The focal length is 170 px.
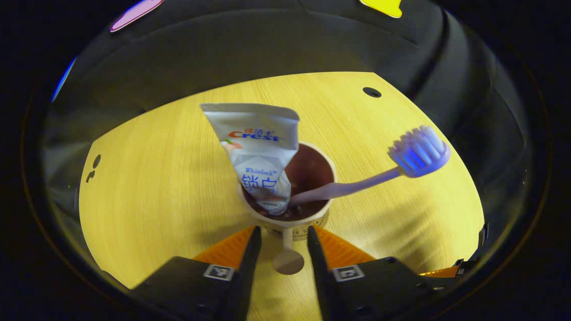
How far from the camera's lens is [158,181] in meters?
0.218

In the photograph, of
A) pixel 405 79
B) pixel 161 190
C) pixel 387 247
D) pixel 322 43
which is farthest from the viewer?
pixel 405 79

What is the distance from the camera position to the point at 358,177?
0.229m

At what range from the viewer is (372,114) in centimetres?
31.0

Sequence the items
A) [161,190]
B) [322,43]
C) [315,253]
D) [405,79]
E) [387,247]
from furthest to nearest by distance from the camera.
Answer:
[405,79] → [322,43] → [161,190] → [387,247] → [315,253]

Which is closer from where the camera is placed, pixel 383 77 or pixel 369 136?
pixel 369 136

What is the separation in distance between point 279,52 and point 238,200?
0.343 meters

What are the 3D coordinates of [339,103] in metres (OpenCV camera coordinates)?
(0.119, -0.143, 0.324)

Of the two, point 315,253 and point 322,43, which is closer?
point 315,253

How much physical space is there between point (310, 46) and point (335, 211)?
375 millimetres

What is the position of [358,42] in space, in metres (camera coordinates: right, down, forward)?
(0.183, -0.331, 0.269)

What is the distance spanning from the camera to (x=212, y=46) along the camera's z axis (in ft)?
0.699

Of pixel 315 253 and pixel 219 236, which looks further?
pixel 219 236

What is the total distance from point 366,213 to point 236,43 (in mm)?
405

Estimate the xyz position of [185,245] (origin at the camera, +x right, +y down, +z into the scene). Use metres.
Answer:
(-0.140, 0.137, 0.167)

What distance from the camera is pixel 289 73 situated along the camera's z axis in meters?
0.362

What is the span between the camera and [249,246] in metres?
0.102

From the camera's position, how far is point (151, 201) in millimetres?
197

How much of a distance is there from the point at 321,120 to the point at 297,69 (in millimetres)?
189

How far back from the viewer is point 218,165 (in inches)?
9.45

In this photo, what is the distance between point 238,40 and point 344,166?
0.328m

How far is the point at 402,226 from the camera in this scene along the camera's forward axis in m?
0.183

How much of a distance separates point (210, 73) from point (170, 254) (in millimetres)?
400
